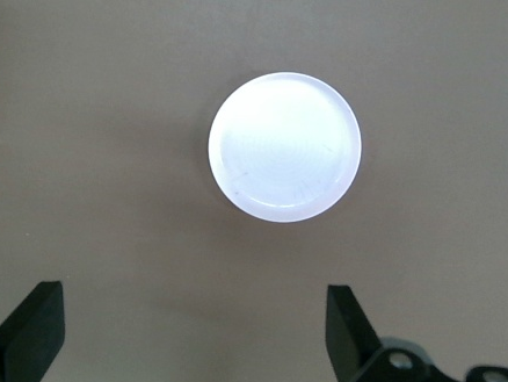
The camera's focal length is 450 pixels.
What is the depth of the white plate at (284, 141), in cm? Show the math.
Actual size: about 18.5 cm
Edges: (209, 147), (360, 147)
Size in the image = 360 - 209 = 151 px
Depth = focal length * actual size / size in the image = 450 * 18.5 / 151 = 55.1 cm
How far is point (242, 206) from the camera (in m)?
0.57
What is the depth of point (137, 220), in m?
0.58
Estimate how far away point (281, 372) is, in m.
0.61
